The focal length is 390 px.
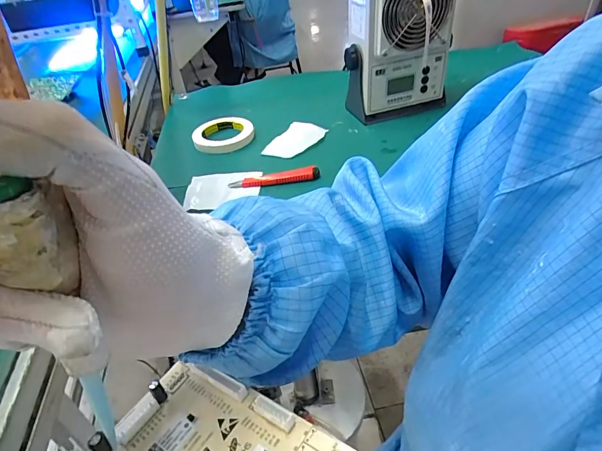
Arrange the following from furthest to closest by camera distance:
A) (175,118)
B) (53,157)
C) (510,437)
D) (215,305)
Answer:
(175,118), (510,437), (215,305), (53,157)

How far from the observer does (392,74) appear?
0.654 metres

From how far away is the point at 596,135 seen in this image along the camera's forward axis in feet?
0.640

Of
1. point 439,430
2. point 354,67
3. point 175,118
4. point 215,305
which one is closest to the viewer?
point 215,305

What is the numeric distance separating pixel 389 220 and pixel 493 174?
0.068 meters

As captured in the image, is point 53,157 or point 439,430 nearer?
point 53,157

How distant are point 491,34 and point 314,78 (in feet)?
4.260

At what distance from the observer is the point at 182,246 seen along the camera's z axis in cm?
13.6

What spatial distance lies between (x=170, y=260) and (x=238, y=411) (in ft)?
0.318

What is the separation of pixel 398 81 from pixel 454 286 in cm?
50.3

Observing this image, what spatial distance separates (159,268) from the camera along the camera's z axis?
133mm

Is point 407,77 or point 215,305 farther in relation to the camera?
point 407,77

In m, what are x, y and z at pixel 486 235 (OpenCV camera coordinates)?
(0.107, 0.006, 0.230)

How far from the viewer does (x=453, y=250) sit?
0.269 meters

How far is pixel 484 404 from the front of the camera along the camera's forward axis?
8.42 inches

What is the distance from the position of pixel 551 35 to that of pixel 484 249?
6.707 ft

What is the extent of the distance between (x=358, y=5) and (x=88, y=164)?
1.986 feet

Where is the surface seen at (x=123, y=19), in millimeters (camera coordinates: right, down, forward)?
(-448, -520, 962)

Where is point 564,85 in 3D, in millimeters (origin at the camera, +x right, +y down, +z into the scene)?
(128, -68, 194)

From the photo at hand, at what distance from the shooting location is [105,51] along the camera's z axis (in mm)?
527

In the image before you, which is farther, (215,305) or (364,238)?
(364,238)

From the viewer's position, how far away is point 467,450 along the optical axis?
21.8 centimetres

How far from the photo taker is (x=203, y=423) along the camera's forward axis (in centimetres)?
18.7
